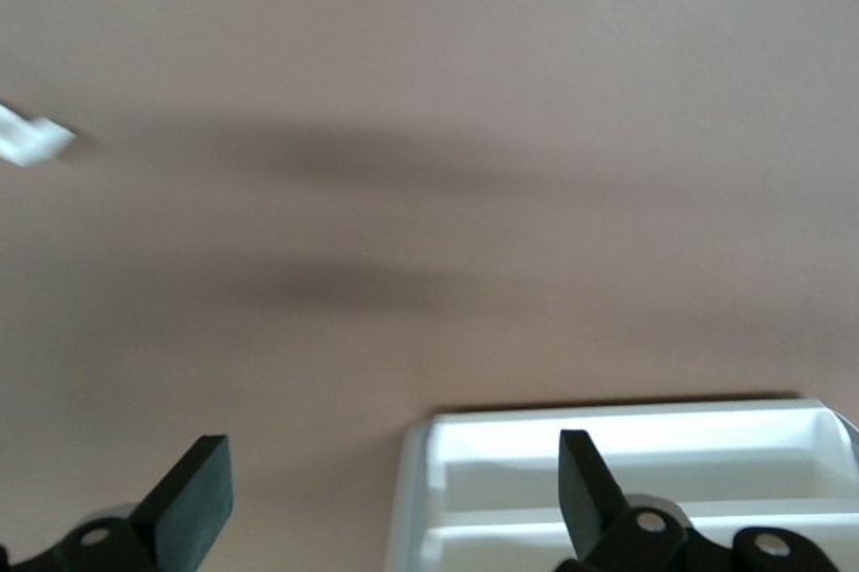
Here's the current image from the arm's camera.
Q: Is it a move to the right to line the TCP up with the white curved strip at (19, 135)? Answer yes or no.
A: no
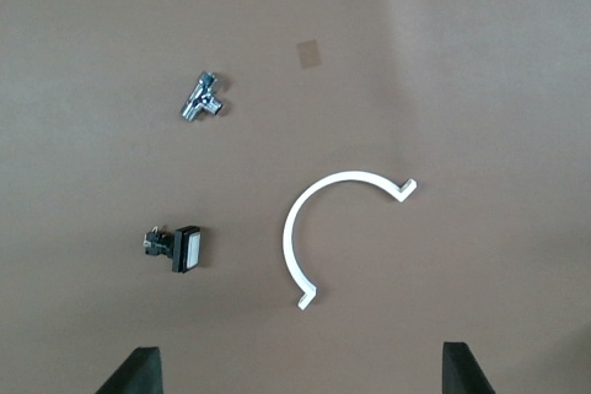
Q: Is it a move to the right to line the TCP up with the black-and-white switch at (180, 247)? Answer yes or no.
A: no
